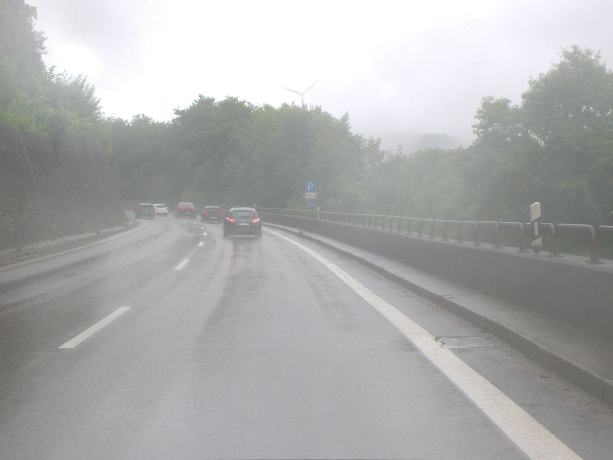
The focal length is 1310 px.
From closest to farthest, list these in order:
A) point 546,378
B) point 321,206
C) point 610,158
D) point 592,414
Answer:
point 592,414 < point 546,378 < point 610,158 < point 321,206

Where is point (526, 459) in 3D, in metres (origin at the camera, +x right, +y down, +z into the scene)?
(1.35, 1.40, 8.04)

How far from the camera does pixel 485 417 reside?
31.5 feet

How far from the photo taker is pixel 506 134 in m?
62.5

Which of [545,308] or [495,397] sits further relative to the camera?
[545,308]

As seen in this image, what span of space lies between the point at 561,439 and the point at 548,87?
57375 mm

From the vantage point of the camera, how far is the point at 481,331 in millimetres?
16227

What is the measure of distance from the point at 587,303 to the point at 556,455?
614cm

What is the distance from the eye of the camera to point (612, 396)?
9.99 metres

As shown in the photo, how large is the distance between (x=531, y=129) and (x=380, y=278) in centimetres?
3695

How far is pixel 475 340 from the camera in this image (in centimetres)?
1488

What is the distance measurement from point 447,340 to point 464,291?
20.6ft

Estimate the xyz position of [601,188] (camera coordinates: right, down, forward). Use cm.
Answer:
(1341, -186, 5968)

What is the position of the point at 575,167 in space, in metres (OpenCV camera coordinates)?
(12.30, -2.84, 60.07)

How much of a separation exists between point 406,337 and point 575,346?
11.1ft

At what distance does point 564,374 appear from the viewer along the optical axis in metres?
11.3

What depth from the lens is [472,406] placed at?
1032 cm

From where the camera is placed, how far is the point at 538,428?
9087mm

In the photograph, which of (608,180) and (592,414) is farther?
(608,180)

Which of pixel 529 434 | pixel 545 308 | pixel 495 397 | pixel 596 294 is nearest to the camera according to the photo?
pixel 529 434

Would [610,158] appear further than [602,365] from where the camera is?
Yes

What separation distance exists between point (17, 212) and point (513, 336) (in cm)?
2837

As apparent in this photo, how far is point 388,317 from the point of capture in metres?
18.2
